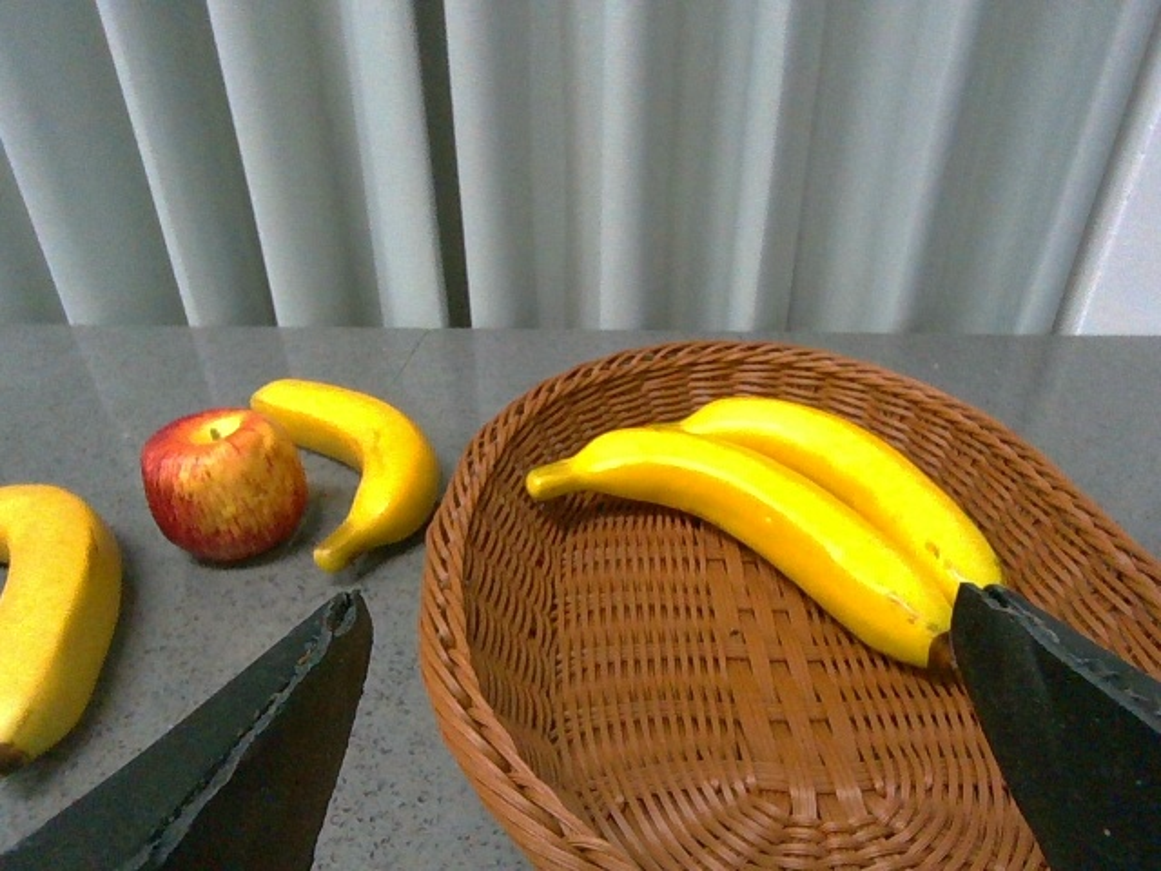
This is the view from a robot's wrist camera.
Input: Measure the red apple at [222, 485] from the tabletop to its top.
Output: 66 mm
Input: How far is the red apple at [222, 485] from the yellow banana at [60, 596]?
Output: 74 mm
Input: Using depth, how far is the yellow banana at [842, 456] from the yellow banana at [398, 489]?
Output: 219 mm
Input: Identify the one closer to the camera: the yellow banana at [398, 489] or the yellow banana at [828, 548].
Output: the yellow banana at [828, 548]
